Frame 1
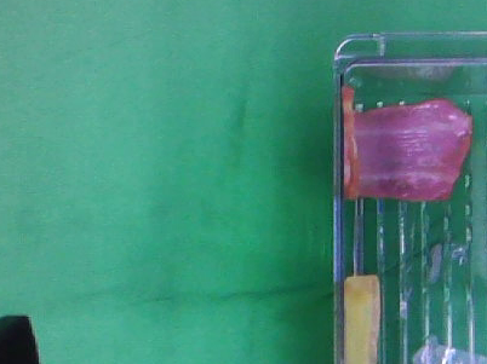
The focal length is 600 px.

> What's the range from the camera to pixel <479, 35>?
approx. 301 mm
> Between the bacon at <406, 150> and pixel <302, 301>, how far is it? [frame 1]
approx. 91 mm
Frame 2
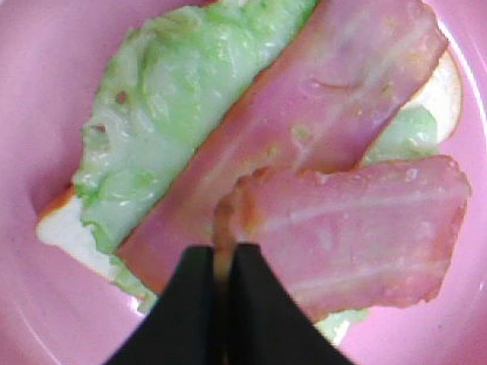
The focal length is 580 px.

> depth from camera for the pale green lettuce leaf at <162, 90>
approx. 174 mm
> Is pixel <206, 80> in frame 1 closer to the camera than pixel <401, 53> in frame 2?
no
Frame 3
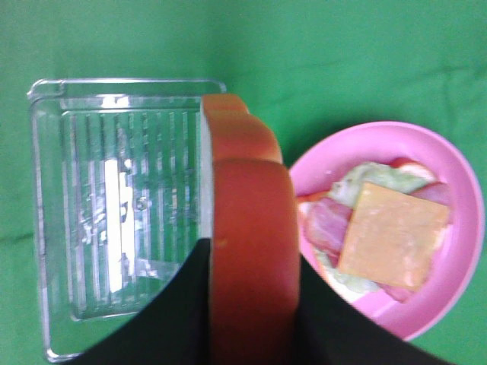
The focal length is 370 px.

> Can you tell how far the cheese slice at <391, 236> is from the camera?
approx. 330 mm
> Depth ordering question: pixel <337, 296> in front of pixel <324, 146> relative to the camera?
yes
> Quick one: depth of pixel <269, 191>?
approx. 79 mm
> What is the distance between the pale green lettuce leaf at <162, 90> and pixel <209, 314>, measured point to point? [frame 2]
approx. 94 mm
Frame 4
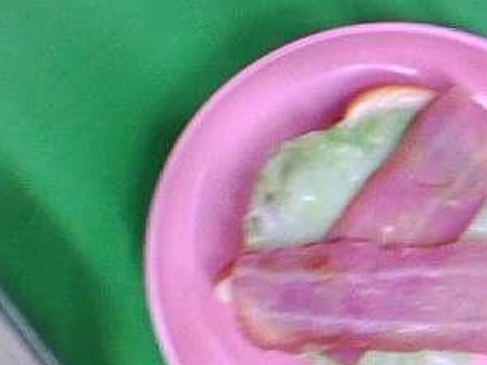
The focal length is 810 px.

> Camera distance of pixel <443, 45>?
approx. 352 mm
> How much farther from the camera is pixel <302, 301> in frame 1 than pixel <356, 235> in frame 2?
111 mm
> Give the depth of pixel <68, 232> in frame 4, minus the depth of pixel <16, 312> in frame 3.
66 mm
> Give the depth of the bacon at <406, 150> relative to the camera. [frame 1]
approx. 293 mm
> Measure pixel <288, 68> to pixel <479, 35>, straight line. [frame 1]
approx. 98 mm
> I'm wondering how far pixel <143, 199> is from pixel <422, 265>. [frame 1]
approx. 143 mm
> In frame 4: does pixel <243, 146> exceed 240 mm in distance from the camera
yes
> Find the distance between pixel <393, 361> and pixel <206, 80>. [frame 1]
approx. 169 mm
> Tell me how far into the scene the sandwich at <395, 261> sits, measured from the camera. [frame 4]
approx. 343 mm
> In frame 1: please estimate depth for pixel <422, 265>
approx. 294 mm
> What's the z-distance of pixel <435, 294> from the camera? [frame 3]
approx. 364 mm
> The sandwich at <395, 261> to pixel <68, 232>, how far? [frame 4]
approx. 147 mm
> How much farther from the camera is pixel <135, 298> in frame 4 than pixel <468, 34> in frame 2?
167 mm
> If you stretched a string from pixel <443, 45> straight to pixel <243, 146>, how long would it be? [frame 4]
approx. 97 mm
